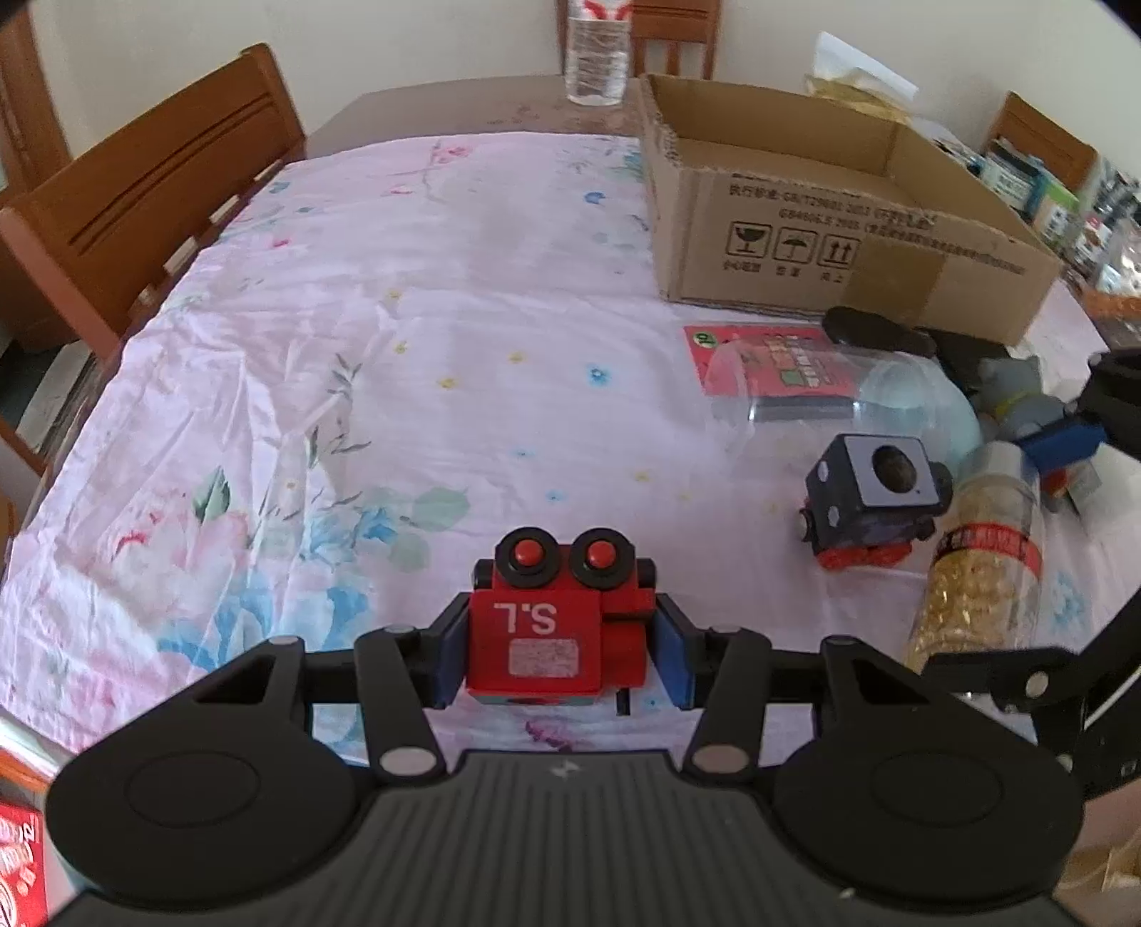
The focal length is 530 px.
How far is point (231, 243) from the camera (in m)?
0.309
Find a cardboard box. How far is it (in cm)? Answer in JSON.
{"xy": [782, 201], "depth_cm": 19.9}
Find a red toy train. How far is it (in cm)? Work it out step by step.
Location: (560, 616)
Opposite edges: (469, 608), (647, 623)
Size in the image = √((647 - 469)² + (623 - 608)²) = 179 px
True size ≈ 4.7 cm
Depth = focal length × true size / size in the image = 530 × 4.7 / 179 = 13.9 cm
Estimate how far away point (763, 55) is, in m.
0.944
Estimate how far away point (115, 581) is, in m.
0.164
